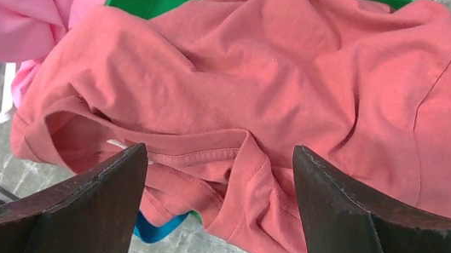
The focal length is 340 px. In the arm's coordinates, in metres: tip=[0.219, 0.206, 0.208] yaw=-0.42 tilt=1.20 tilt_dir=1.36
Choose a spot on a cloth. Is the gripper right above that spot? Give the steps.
Cloth: at (252, 71)
Where the gripper would land: (328, 181)
Error right in the picture ≈ -0.024 m
Error up in the picture ≈ 0.077 m
Picture right, in the arm's axes = (cos(yaw), sin(yaw)) = (cos(-0.42), sin(-0.42)) = (0.913, -0.408)
Picture up, in the arm's axes = (-sin(yaw), cos(yaw)) = (0.408, 0.913)
Move = error right · picture right + error up · picture up = -0.024 · (0.913, -0.408) + 0.077 · (0.408, 0.913) = (0.010, 0.080) m
New position = tip + move = (0.219, 0.206) + (0.010, 0.080) = (0.229, 0.286) m
Length of the move = √(0.010² + 0.080²) = 0.081 m
Lined up (within 0.02 m)? 0.081 ≥ 0.02, so no
